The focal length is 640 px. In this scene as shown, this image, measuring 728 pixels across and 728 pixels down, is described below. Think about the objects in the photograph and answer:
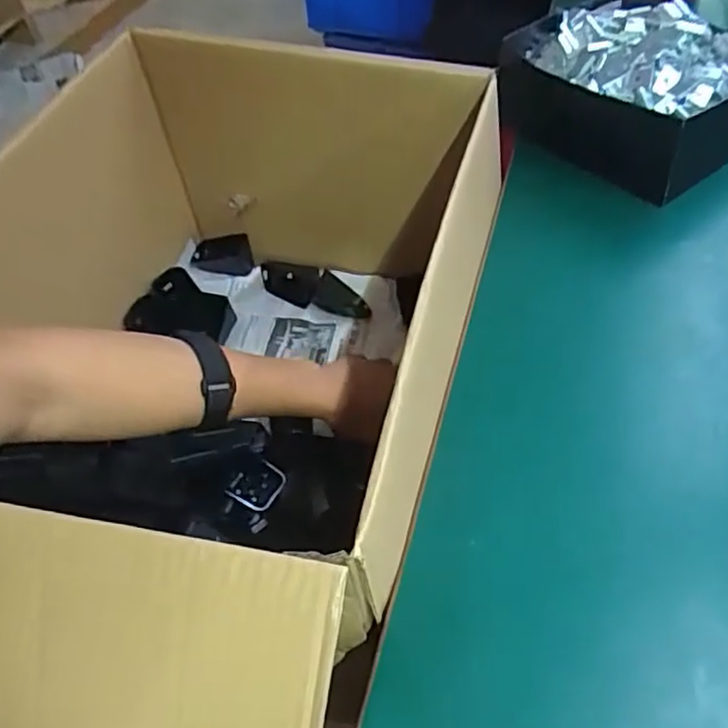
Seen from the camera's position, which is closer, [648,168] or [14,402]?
[14,402]

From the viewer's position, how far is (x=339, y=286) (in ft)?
2.532

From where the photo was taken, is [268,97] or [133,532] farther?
[268,97]

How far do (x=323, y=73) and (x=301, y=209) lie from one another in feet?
0.597

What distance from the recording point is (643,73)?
63.0cm

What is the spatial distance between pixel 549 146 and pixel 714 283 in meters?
0.249

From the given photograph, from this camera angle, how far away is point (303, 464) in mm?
618

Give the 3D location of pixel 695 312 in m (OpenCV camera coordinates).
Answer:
(0.274, -0.042, 0.494)

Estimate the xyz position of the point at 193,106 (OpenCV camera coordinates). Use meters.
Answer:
(-0.171, -0.269, 0.770)

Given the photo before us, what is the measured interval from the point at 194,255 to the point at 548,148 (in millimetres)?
445

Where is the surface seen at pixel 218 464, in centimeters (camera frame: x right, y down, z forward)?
(-12.3, 9.3, 58.7)

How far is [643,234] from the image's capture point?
0.585m

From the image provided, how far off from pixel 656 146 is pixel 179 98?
0.503 meters

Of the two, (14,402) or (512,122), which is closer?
(14,402)

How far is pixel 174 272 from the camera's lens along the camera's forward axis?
2.529ft

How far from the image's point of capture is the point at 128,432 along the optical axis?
0.466m

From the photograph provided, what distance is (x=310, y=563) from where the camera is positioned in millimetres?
307

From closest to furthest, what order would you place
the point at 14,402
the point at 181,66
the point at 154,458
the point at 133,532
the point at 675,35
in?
the point at 133,532 < the point at 14,402 < the point at 154,458 < the point at 675,35 < the point at 181,66

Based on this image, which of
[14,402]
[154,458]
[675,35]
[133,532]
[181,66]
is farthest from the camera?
[181,66]

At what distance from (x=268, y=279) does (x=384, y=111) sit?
24.8cm

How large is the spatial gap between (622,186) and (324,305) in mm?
358

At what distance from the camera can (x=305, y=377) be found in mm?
547

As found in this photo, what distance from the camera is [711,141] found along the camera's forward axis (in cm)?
59.5
